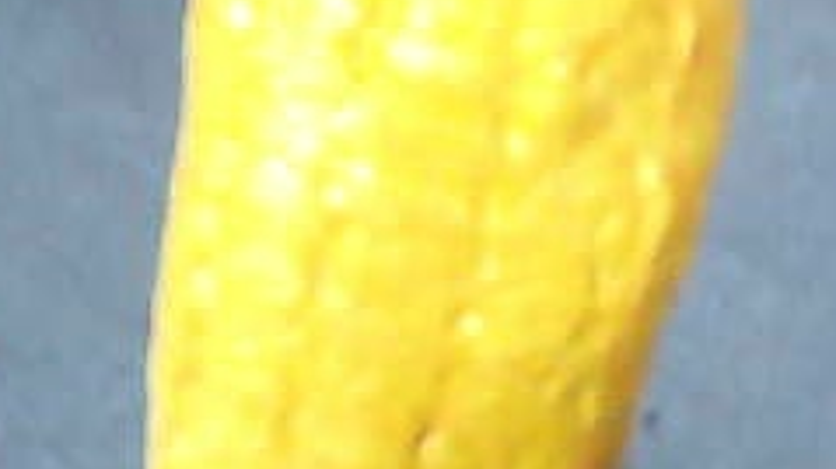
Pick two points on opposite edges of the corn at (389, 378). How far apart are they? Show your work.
Physical span ≈ 3.3 cm
Edges: (151, 352), (634, 406)
Apparent span = √((634 − 151)² + (406 − 352)²) = 486 px
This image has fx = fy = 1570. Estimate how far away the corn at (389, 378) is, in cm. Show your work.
Depth = focal length × physical span / apparent span = 1570 × 3.3 / 486 = 10.7 cm
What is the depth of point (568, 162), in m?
0.096
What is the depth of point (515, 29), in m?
0.093
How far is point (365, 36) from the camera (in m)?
0.094
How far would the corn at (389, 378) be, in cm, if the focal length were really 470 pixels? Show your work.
Depth = focal length × physical span / apparent span = 470 × 3.3 / 486 = 3.2 cm
